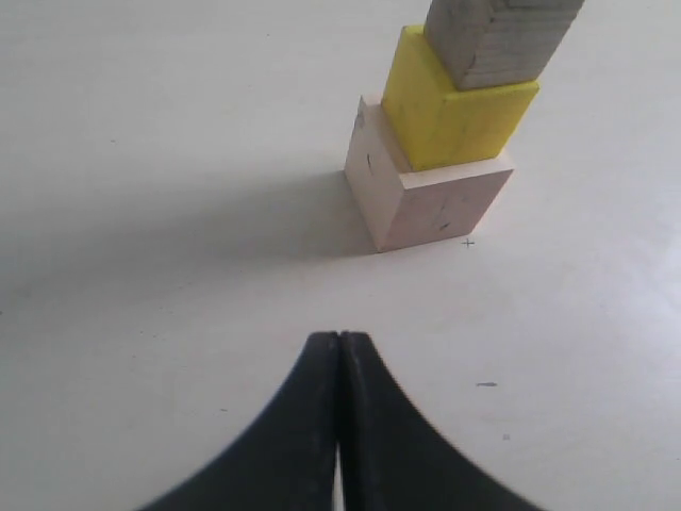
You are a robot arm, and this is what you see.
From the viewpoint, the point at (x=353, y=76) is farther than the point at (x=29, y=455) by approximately 204 mm.
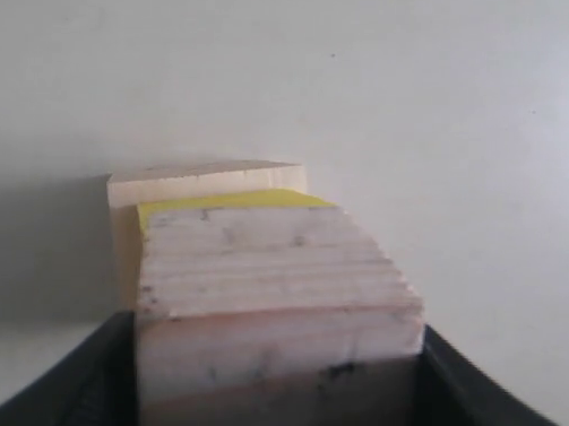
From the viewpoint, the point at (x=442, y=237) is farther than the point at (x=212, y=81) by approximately 50 mm.
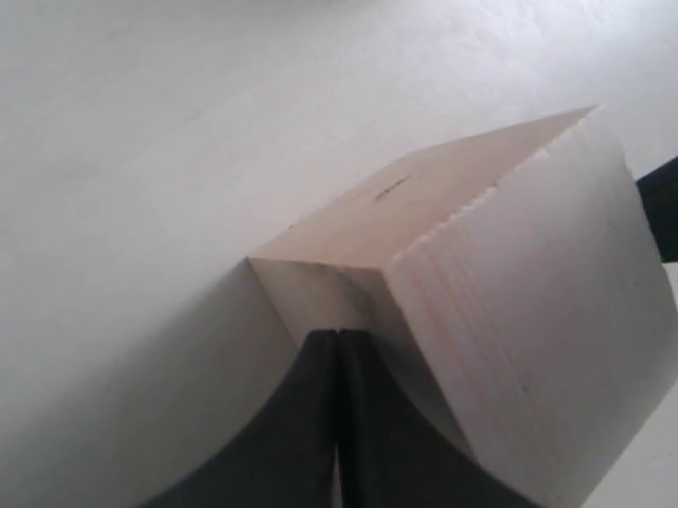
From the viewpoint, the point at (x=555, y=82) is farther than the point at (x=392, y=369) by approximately 133 mm.
